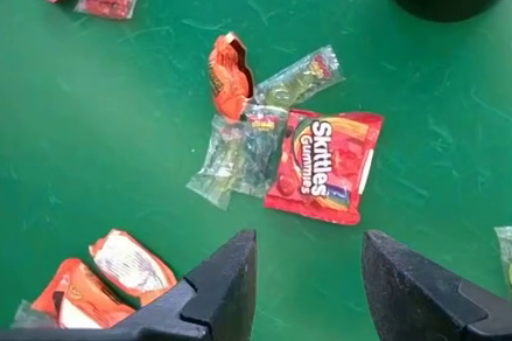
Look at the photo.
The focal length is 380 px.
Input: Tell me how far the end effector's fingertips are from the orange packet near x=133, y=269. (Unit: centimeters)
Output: 24.0 centimeters
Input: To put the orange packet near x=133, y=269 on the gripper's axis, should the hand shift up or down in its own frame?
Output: Down
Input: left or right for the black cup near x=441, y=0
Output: Right
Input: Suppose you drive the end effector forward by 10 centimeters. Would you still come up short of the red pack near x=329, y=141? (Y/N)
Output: Y
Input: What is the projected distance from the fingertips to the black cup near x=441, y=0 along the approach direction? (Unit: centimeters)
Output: 23.6 centimeters
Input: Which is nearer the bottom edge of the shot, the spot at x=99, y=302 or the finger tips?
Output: The spot at x=99, y=302
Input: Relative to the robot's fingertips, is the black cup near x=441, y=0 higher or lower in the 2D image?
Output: Higher
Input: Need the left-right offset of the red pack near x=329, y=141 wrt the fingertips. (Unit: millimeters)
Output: 25 millimeters right
